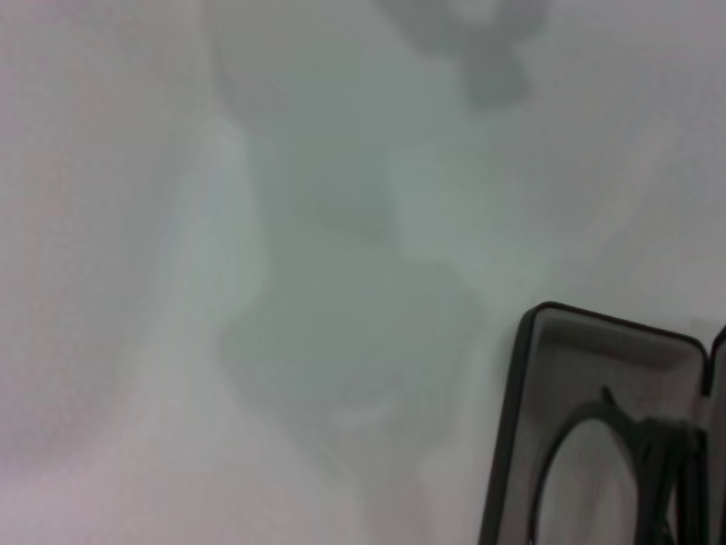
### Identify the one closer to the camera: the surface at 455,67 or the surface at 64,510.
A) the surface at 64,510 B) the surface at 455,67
A

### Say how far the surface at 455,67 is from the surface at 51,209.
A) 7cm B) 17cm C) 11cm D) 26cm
B

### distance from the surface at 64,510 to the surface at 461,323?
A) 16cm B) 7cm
A

